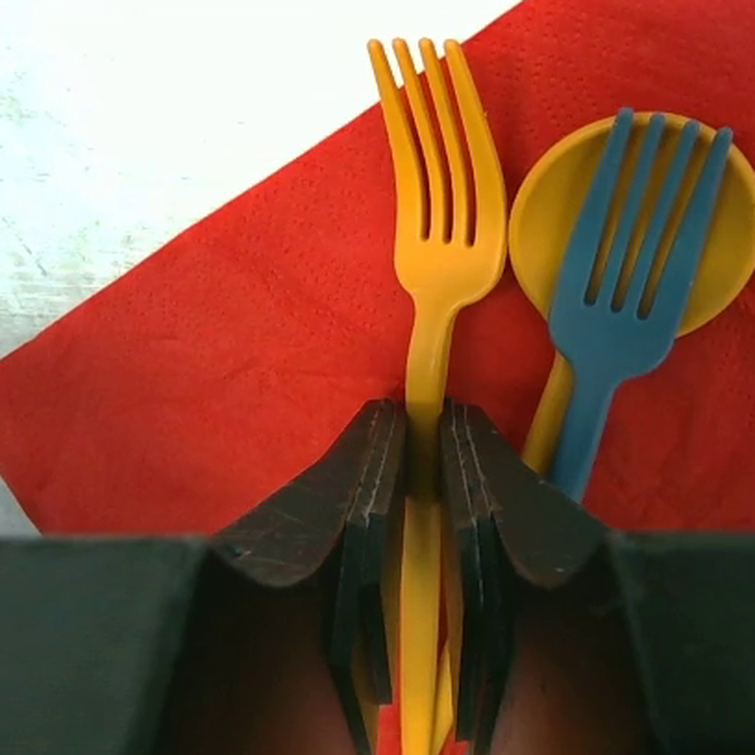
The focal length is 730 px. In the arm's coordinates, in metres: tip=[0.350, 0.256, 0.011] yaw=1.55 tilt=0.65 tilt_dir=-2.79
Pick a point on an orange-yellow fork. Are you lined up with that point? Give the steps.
Orange-yellow fork: pixel (439, 191)
Spot straight below the gripper: (411, 409)
Gap right in the image ≈ 0.006 m
Gap up in the image ≈ 0.045 m
Image right, in the arm's axes = (cos(yaw), sin(yaw)) = (cos(1.55), sin(1.55)) = (0.021, 1.000)
Image up, in the arm's axes = (-sin(yaw), cos(yaw)) = (-1.000, 0.021)
Move = gap right × image right + gap up × image up = 0.006 × (0.021, 1.000) + 0.045 × (-1.000, 0.021) = (-0.045, 0.007) m
Goal = tip + move = (0.350, 0.256) + (-0.045, 0.007) = (0.305, 0.263) m
Distance to move = √((-0.045)² + 0.007²) = 0.046 m
Lined up (within 0.02 m)? 0.046 ≥ 0.02, so no
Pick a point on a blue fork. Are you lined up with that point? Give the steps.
Blue fork: pixel (611, 339)
Spot straight below the gripper: (411, 409)
Gap right in the image ≈ 0.039 m
Gap up in the image ≈ 0.021 m
Image right, in the arm's axes = (cos(yaw), sin(yaw)) = (cos(1.55), sin(1.55)) = (0.021, 1.000)
Image up, in the arm's axes = (-sin(yaw), cos(yaw)) = (-1.000, 0.021)
Move = gap right × image right + gap up × image up = 0.039 × (0.021, 1.000) + 0.021 × (-1.000, 0.021) = (-0.020, 0.039) m
Goal = tip + move = (0.350, 0.256) + (-0.020, 0.039) = (0.330, 0.295) m
Distance to move = √((-0.020)² + 0.039²) = 0.044 m
Lined up (within 0.02 m)? 0.044 ≥ 0.02, so no
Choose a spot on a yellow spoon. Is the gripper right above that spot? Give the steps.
Yellow spoon: pixel (726, 247)
Spot straight below the gripper: (411, 409)
Gap right in the image ≈ 0.056 m
Gap up in the image ≈ 0.037 m
Image right, in the arm's axes = (cos(yaw), sin(yaw)) = (cos(1.55), sin(1.55)) = (0.021, 1.000)
Image up, in the arm's axes = (-sin(yaw), cos(yaw)) = (-1.000, 0.021)
Move = gap right × image right + gap up × image up = 0.056 × (0.021, 1.000) + 0.037 × (-1.000, 0.021) = (-0.036, 0.057) m
Goal = tip + move = (0.350, 0.256) + (-0.036, 0.057) = (0.314, 0.313) m
Distance to move = √((-0.036)² + 0.057²) = 0.067 m
Lined up (within 0.02 m)? 0.067 ≥ 0.02, so no
